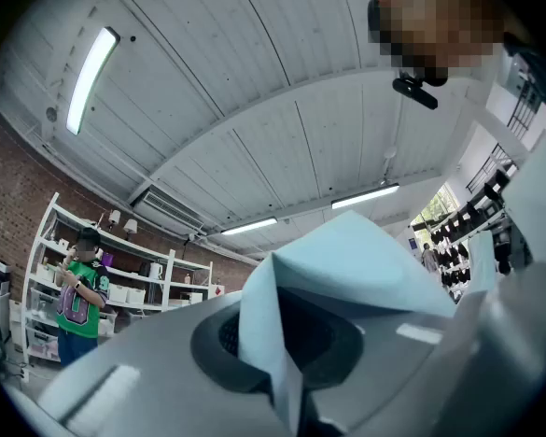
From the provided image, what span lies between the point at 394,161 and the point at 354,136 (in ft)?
3.348

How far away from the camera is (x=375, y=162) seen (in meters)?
1.881

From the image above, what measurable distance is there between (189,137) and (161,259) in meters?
2.126

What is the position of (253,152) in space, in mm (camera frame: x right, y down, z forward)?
(-258, -863, 1745)

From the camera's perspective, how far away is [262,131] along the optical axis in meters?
1.498

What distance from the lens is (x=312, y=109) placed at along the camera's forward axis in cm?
128.2

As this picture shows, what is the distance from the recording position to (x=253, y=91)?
1.091m

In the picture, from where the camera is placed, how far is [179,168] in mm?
1816

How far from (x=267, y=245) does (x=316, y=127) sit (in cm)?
402.9

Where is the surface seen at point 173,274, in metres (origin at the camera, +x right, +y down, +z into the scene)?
(-2.223, 1.251, 2.645)

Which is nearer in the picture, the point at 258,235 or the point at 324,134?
the point at 324,134

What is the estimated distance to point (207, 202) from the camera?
2.561 metres

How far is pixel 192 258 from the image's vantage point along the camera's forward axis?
334.4 cm

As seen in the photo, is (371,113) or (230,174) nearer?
(371,113)

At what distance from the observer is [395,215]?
351.5 centimetres

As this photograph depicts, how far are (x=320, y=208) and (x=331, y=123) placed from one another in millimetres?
1520

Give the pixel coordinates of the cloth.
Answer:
(352, 262)

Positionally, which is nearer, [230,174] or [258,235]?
[230,174]
